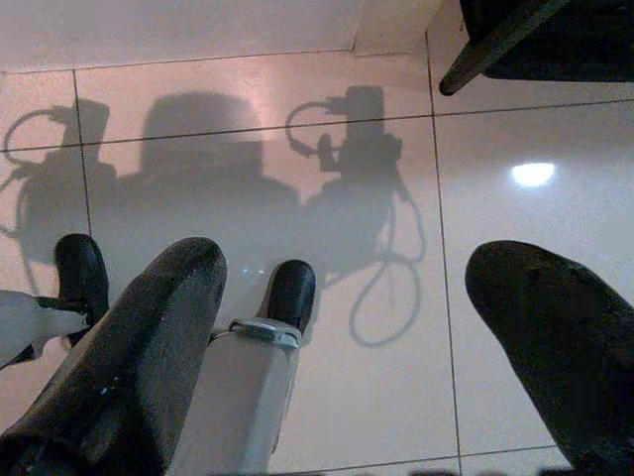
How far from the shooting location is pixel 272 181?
0.645 meters

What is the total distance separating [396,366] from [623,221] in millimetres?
447

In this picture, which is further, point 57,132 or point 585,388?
point 57,132

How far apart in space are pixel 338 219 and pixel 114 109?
398mm

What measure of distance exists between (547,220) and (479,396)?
31.4 centimetres

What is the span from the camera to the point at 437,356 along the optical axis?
2.190 ft

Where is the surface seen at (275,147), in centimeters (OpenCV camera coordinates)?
(-6.6, -14.0, 64.3)

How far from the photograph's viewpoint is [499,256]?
0.304ft

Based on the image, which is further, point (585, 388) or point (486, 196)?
point (486, 196)

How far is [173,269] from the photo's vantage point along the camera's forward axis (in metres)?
0.079

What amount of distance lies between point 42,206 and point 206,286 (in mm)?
691

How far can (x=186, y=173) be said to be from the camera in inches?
25.23

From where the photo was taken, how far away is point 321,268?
0.655 m

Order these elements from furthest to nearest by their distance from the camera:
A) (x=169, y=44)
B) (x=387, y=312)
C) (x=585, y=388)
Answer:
(x=387, y=312) > (x=169, y=44) > (x=585, y=388)

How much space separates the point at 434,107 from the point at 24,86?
65.3 centimetres

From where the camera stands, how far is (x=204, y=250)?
0.093m

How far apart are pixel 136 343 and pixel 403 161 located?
62.6 centimetres

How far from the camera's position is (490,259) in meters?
0.095

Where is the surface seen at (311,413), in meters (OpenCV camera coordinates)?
(-0.009, 0.299, 0.668)

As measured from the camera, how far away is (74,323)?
556 mm

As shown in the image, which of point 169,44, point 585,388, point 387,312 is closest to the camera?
point 585,388

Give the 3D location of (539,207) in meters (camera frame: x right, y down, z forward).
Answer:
(0.367, -0.044, 0.656)
